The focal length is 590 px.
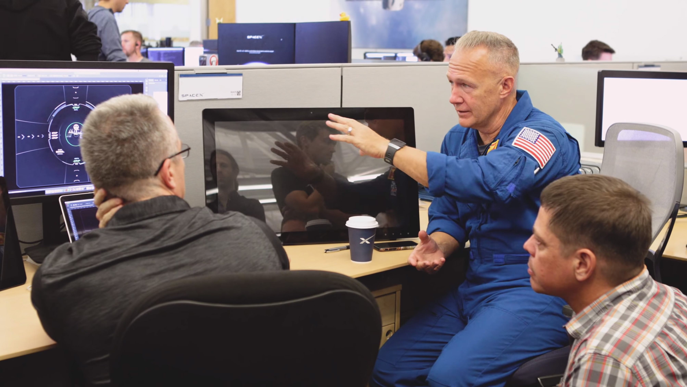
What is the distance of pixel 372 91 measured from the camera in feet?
6.95

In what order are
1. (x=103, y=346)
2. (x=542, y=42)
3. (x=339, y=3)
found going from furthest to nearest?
(x=339, y=3), (x=542, y=42), (x=103, y=346)

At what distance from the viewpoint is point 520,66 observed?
2.80m

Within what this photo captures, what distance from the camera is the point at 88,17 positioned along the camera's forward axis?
12.1ft

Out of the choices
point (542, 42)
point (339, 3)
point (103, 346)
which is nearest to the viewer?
point (103, 346)

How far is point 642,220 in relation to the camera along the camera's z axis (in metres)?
1.07

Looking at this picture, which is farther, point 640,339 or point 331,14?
point 331,14

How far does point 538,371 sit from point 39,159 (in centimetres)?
134

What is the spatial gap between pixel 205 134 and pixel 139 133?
2.00ft

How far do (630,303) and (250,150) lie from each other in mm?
1051

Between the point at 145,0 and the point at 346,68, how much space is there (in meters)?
7.52

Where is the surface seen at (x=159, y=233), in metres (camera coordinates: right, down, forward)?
(-0.30, 0.06, 0.96)

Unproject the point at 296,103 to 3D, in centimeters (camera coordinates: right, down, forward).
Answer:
(-16, -30, 198)

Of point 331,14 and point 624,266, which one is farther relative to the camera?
point 331,14

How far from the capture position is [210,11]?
27.8 feet

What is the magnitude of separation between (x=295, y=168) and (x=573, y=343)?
0.86 meters

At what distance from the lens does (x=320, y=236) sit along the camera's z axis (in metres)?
1.73

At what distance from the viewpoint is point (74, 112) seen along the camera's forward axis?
5.12 feet

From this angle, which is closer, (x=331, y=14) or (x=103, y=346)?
(x=103, y=346)

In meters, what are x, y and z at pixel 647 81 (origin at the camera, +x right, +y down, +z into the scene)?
(1.27, -0.47, 2.47)

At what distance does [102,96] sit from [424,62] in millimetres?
1157

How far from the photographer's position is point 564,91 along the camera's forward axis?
275 cm

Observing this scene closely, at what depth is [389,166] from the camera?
69.2 inches
